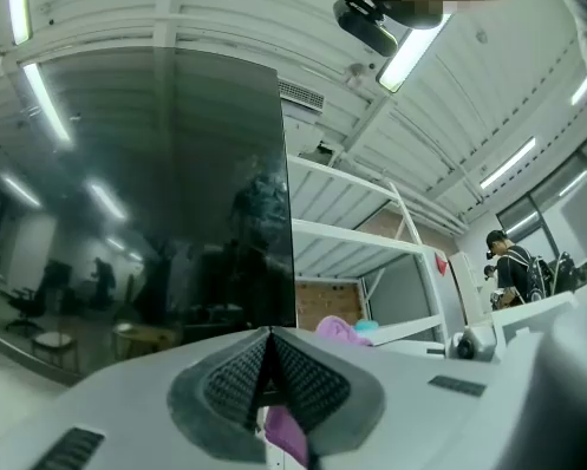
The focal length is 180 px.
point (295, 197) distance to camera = 118.1 cm.
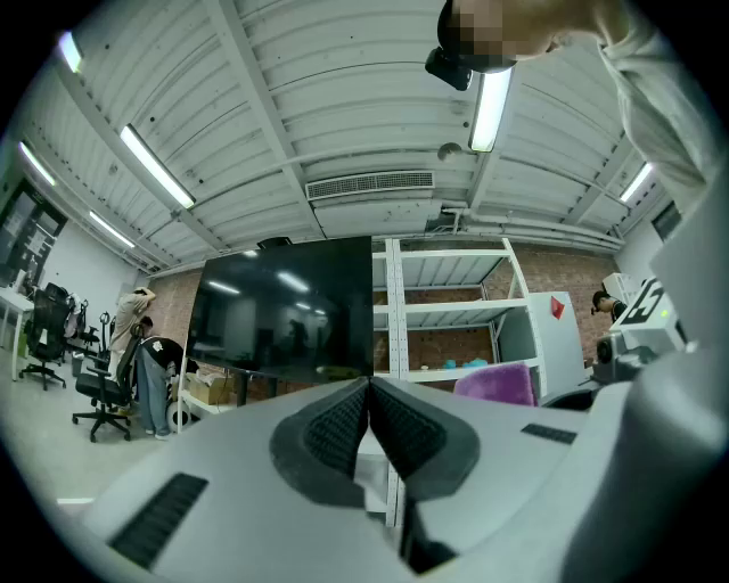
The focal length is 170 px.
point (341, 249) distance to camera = 85.0 cm.
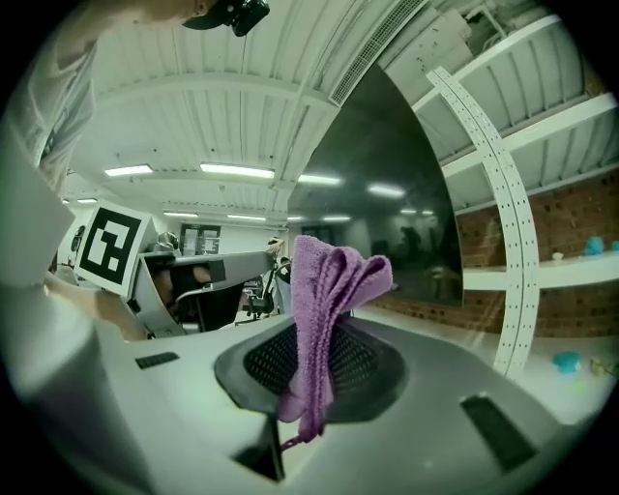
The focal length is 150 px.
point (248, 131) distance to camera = 164.9 cm.
